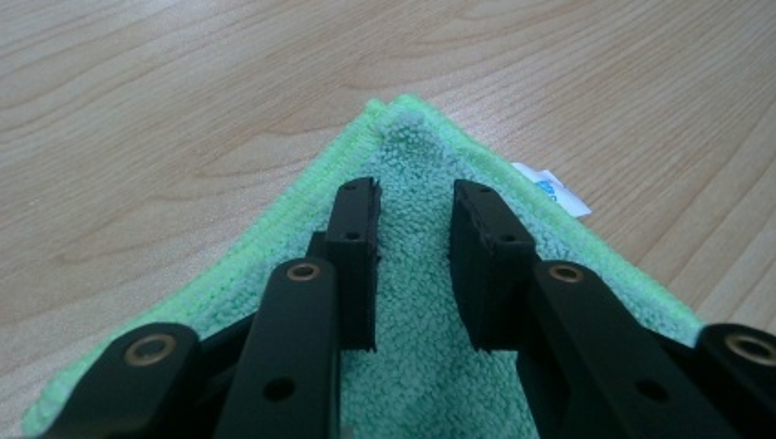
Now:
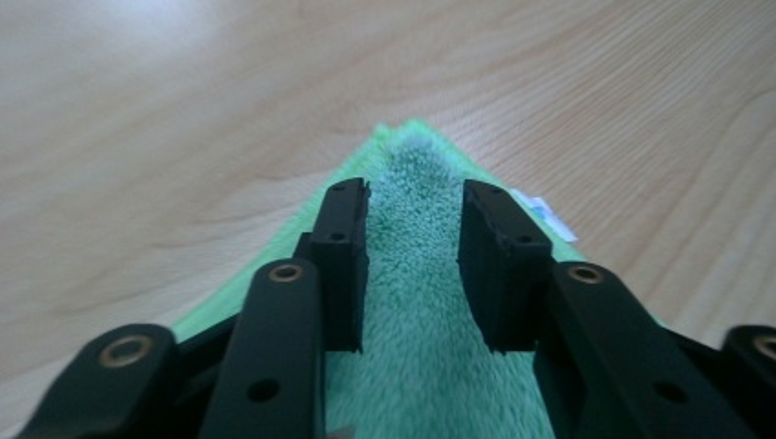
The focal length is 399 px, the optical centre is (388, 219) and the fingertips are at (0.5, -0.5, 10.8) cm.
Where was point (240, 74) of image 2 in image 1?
[250, 23]
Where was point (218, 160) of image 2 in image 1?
[225, 112]
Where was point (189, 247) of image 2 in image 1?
[193, 201]
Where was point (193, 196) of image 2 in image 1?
[198, 149]
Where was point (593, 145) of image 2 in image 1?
[625, 112]
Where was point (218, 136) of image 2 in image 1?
[226, 88]
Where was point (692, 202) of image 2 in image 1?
[731, 176]
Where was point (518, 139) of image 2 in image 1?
[544, 102]
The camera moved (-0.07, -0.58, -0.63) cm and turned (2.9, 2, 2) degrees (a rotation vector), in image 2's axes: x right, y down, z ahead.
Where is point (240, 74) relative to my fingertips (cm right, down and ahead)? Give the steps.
In image 1: (250, 23)
Lens distortion: small
With the camera's turn undone = (250, 23) rotated by (-2.9, -2, -2) degrees = (231, 50)
Disparity in y = 50 - 74 = -24 px
Pixels from centre = 50 - 219 = -169 px
Depth = (focal length · move down - pixels from centre · move ahead) / disparity = (399 · (-0.58) - (-169) · (-0.63)) / (-24) = (-231.42 - 106.47) / (-24) = -337.89 / (-24) = 14.1 cm
Right of the camera = (x - centre x) · depth / focal length = (240 - 388) · 14.1 / 399 = -5.2 cm
Down from the camera = (y - centre y) · depth / focal length = (74 - 219) · 14.1 / 399 = -5.1 cm
From the fingertips = (right, down, depth) - fingertips = (-5.2, -5.1, 14.1) - (0.5, -0.5, 10.8) = (-5.7, -4.6, 3.3) cm
Would closing now pinch that exact spot? no
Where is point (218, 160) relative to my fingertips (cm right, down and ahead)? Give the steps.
In image 1: (225, 112)
Lens distortion: small
With the camera's turn undone = (225, 112) rotated by (-2.9, -2, -2) degrees = (207, 138)
Disparity in y = 138 - 160 = -22 px
Pixels from centre = 138 - 219 = -81 px
Depth = (focal length · move down - pixels from centre · move ahead) / disparity = (399 · (-0.58) - (-81) · (-0.63)) / (-22) = (-231.42 - 51.03) / (-22) = -282.45 / (-22) = 12.8 cm
Right of the camera = (x - centre x) · depth / focal length = (218 - 388) · 12.8 / 399 = -5.5 cm
Down from the camera = (y - centre y) · depth / focal length = (160 - 219) · 12.8 / 399 = -1.9 cm
From the fingertips = (right, down, depth) - fingertips = (-5.5, -1.9, 12.8) - (0.5, -0.5, 10.8) = (-6.0, -1.4, 2.0) cm
Would closing now pinch that exact spot? no
